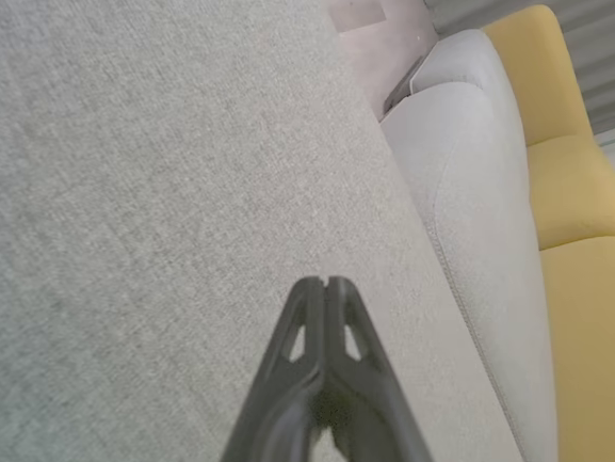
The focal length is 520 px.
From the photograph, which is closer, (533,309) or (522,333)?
(522,333)

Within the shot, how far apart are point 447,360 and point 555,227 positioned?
5.169ft

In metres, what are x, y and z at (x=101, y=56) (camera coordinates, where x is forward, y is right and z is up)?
(0.158, -0.061, 0.052)

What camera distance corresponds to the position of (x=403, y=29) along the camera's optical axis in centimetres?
247.3

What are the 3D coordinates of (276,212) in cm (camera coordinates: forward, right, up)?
(21.1, -1.2, 0.7)

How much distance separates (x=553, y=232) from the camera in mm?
1713

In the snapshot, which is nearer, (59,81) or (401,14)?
(59,81)

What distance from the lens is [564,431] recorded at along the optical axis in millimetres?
962

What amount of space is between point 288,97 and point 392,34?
84.72 inches

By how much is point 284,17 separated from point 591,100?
359.1 centimetres

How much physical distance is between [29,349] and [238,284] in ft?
0.242

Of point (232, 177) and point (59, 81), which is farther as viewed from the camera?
point (232, 177)

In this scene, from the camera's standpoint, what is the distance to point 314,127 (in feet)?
0.881

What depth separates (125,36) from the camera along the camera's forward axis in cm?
16.9

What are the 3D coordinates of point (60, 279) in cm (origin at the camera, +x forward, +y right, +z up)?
(12.7, -6.0, -1.2)

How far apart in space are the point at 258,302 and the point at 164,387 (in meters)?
0.051

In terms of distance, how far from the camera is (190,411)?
14.6 cm

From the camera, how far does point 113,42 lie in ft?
0.539

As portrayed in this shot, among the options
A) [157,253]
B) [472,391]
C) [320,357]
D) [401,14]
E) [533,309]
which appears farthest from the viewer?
[401,14]

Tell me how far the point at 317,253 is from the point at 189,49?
96 mm

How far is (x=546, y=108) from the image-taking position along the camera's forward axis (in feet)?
8.528

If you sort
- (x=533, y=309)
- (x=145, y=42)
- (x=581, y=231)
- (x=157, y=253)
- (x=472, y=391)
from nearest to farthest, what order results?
1. (x=157, y=253)
2. (x=145, y=42)
3. (x=472, y=391)
4. (x=533, y=309)
5. (x=581, y=231)

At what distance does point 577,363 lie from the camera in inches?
44.01
